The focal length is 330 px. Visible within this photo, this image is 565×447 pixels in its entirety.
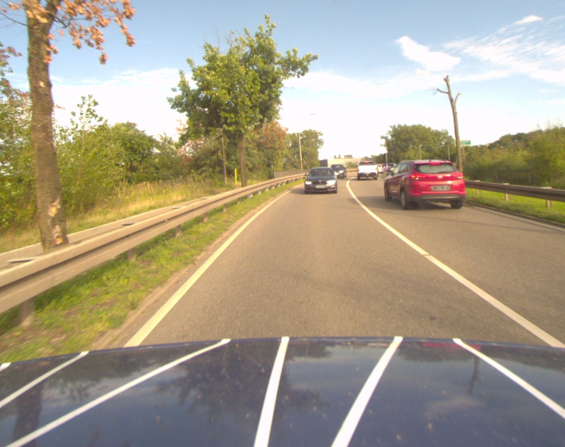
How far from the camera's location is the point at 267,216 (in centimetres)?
1118

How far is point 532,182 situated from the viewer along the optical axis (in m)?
14.8

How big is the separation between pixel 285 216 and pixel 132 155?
47.3 feet

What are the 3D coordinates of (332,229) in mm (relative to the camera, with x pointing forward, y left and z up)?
(8800, -1287, -118)

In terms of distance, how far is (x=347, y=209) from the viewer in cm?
1237

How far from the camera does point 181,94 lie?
14226mm

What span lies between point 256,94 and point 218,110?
6.56 ft

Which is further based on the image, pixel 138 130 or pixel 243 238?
pixel 138 130

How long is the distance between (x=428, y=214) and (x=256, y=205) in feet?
20.7

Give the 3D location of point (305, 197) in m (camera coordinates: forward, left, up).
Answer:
(17.18, -1.20, 1.40)

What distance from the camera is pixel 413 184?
1007 centimetres

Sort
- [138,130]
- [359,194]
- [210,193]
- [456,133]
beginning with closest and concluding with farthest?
[456,133]
[359,194]
[210,193]
[138,130]

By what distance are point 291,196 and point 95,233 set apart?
32.8 feet

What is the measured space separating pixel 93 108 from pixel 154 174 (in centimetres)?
963

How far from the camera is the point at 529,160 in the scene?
590 inches

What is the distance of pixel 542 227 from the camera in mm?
8189

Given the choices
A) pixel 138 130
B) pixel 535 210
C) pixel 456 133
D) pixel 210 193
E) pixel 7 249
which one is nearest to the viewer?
pixel 7 249

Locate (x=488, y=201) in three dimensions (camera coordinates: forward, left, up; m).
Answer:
(11.74, -7.25, 0.78)

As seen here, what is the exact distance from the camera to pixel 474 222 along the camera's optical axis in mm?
9148

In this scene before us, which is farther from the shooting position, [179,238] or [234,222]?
[234,222]

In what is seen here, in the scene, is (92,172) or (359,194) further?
(359,194)

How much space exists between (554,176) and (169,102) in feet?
55.7

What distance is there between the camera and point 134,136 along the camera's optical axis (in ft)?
68.2
